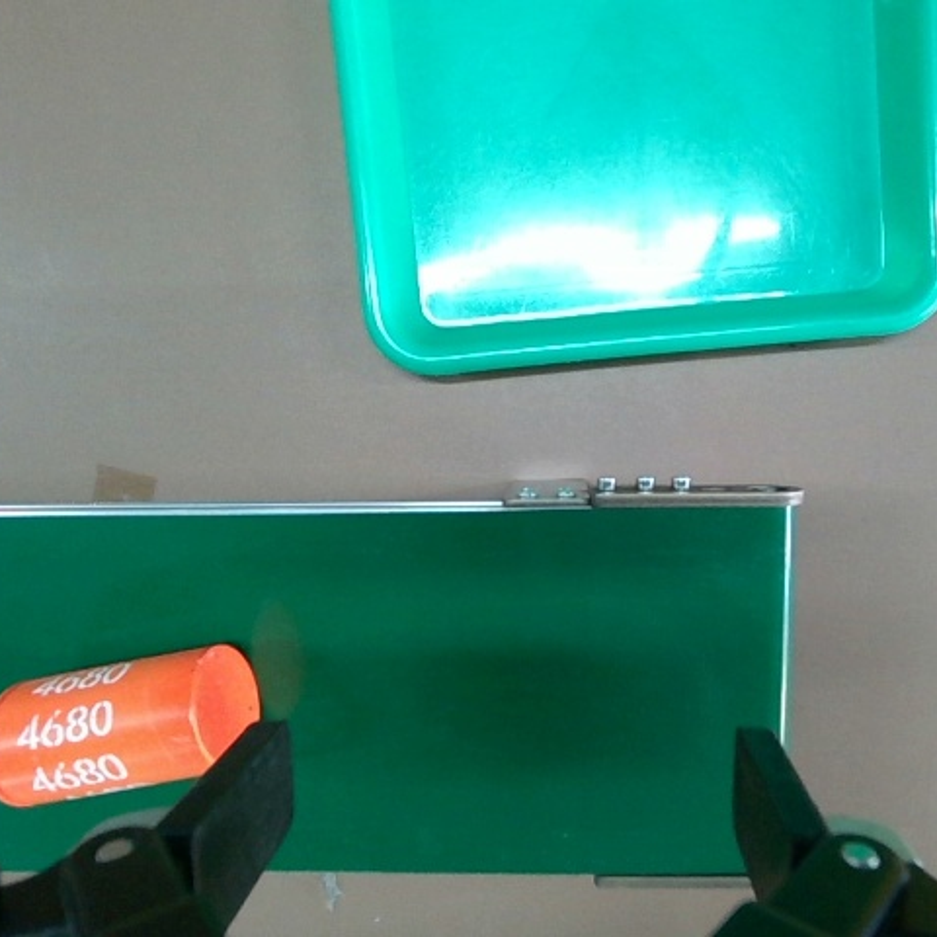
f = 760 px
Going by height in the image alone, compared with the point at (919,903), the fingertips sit higher.
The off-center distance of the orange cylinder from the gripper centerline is 14.3 cm to the left.
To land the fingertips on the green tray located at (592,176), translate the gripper 2.3 cm to the right, 17.1 cm up and 19.6 cm forward.
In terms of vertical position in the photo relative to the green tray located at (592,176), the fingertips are further down.
